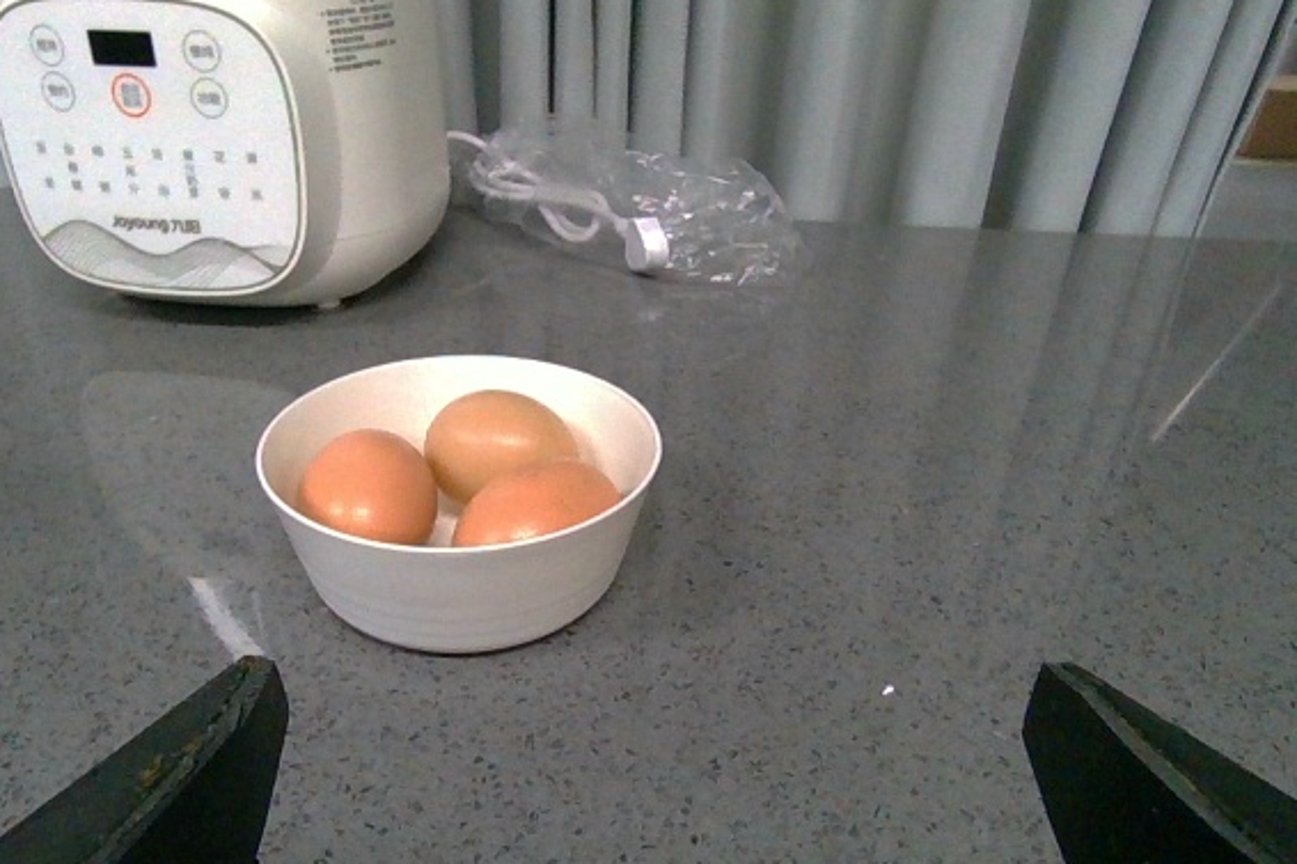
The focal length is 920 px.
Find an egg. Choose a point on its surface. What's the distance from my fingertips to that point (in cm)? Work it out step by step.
Where the fingertips would meet: pixel (637, 685), depth ≈ 10.0 cm
Egg: pixel (367, 487), depth ≈ 26.0 cm
Ahead = object depth - fingertip depth = 26.0 - 10.0 = 16.0 cm
Right of the fingertips ≈ -6.4 cm
Down from the fingertips ≈ -2.1 cm
Straight-line distance = √(ahead² + right² + down²) = √(16.0² + (-6.4)² + (-2.1)²) = 17.4 cm
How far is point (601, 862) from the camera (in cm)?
20.2
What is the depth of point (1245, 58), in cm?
58.1
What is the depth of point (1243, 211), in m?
0.65
